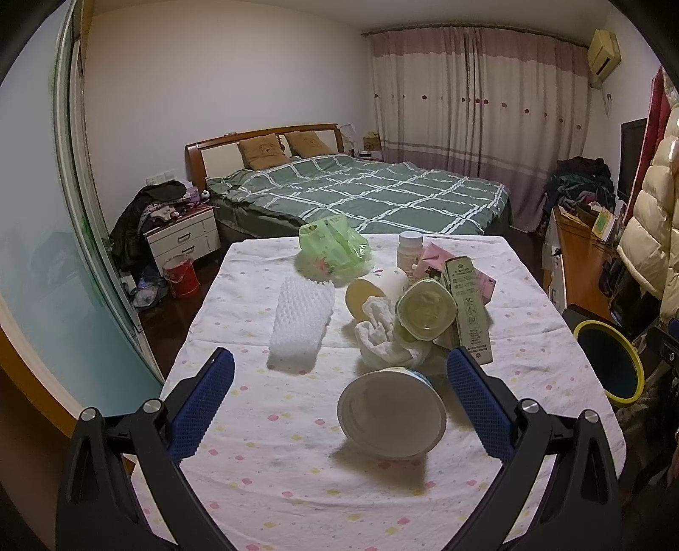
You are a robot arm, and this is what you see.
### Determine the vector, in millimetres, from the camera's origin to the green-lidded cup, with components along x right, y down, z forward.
81, 28, 223

